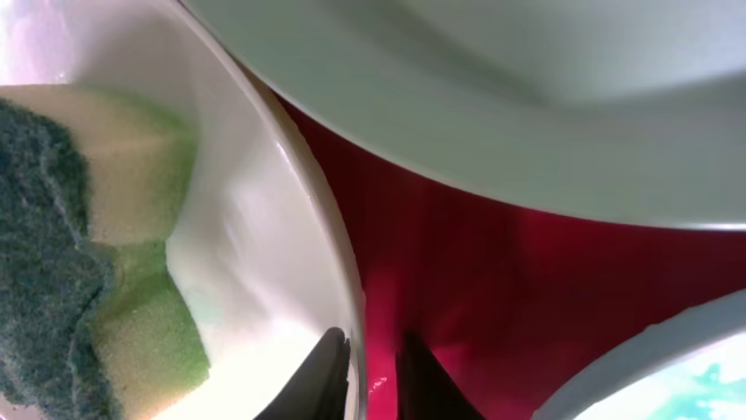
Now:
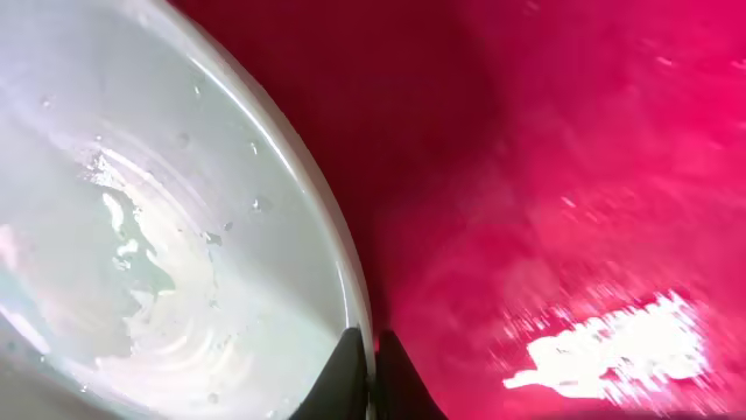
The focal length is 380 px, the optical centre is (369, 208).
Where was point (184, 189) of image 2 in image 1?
out of view
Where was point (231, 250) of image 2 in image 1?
out of view
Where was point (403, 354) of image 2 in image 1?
on the gripper
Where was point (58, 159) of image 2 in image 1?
out of view
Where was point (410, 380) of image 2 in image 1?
on the gripper
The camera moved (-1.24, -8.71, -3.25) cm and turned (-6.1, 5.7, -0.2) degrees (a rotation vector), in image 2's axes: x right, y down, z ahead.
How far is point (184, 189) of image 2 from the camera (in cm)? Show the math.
Match in image 1: out of view, so can't triangulate
Depth ~ 10.7 cm
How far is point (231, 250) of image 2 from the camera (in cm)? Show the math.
Match in image 1: out of view, so can't triangulate
Depth ~ 10.9 cm
